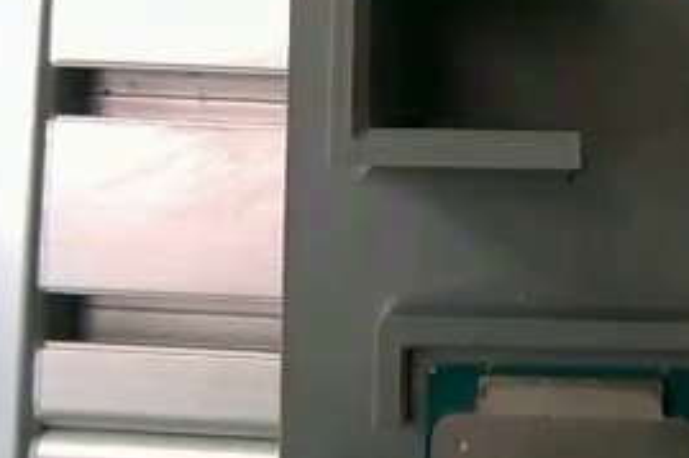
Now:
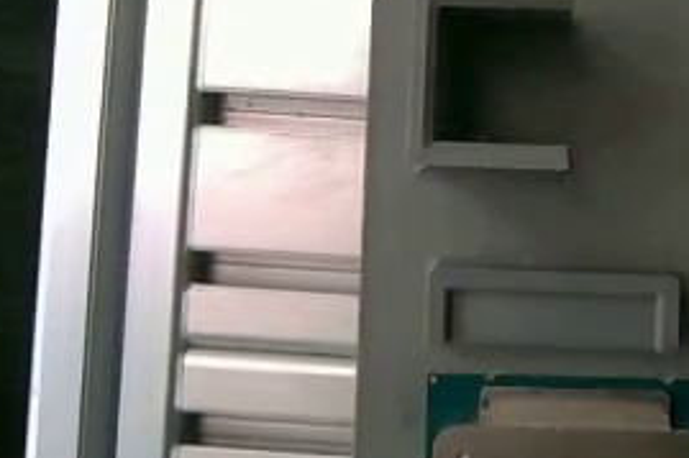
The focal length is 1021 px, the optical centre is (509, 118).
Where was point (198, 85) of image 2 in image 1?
[52, 57]
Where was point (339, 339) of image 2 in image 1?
[262, 416]
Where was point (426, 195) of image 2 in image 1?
[373, 209]
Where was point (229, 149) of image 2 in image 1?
[99, 148]
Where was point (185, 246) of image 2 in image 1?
[38, 285]
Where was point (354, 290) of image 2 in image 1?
[277, 347]
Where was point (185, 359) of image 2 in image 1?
[40, 447]
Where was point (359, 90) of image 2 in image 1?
[283, 60]
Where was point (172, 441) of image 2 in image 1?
out of view
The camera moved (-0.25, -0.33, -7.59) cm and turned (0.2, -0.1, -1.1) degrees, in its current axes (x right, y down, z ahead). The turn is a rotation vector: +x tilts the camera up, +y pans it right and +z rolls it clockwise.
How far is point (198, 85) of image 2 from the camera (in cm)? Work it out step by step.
Match in image 1: (52, 57)
Lens distortion: small
Without the rotation = (52, 57) rotated by (-0.2, 0.1, 1.1) degrees = (55, 52)
Disparity in x = 55 − 198 = -143 px
Pixels from centre = 55 − 509 = -454 px
Depth = (focal length × move right − pixels from centre × move ahead) ÷ disparity = (1021 × (-0.25) − (-454) × (-7.59)) ÷ (-143) = (-255.25 − 3445.86) ÷ (-143) = -3701.11 ÷ (-143) = 25.9 cm
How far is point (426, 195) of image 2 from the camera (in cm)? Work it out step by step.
Match in image 1: (373, 209)
Lens distortion: small
Without the rotation = (373, 209) rotated by (-0.2, 0.1, 1.1) degrees = (373, 210)
Disparity in x = 373 − 426 = -53 px
Pixels from centre = 373 − 509 = -136 px
Depth = (focal length × move right − pixels from centre × move ahead) ÷ disparity = (1021 × (-0.25) − (-136) × (-7.59)) ÷ (-53) = (-255.25 − 1032.24) ÷ (-53) = -1287.49 ÷ (-53) = 24.3 cm
